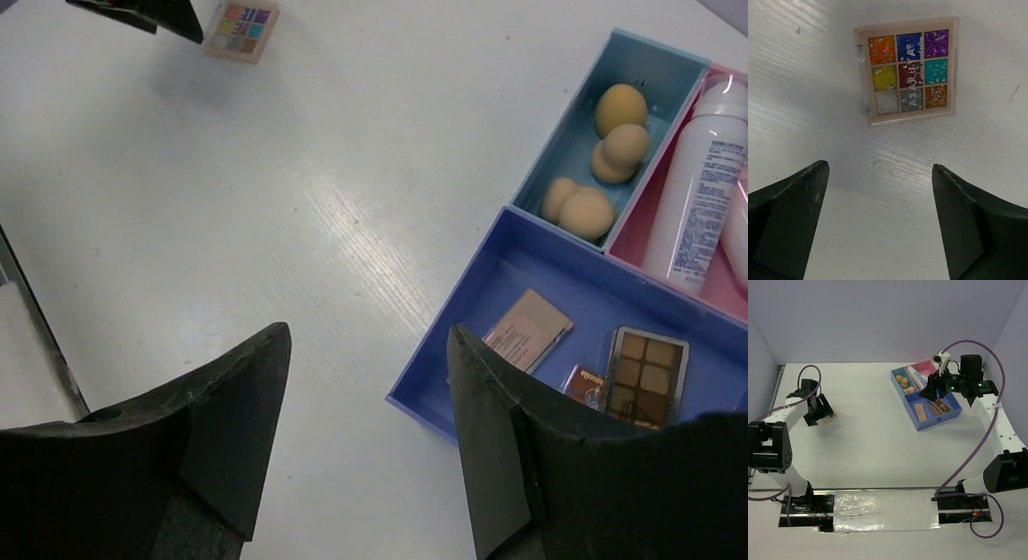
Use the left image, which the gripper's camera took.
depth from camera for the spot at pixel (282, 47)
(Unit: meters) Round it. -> 0.50 meters
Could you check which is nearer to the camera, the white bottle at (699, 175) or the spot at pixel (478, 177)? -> the white bottle at (699, 175)
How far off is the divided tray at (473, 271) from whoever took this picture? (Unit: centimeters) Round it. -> 35 centimeters
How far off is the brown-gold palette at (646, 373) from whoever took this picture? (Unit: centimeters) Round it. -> 34 centimeters
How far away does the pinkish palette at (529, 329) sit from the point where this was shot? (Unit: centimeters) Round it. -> 37 centimeters
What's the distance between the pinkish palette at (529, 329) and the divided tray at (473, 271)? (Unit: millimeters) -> 69 millimeters
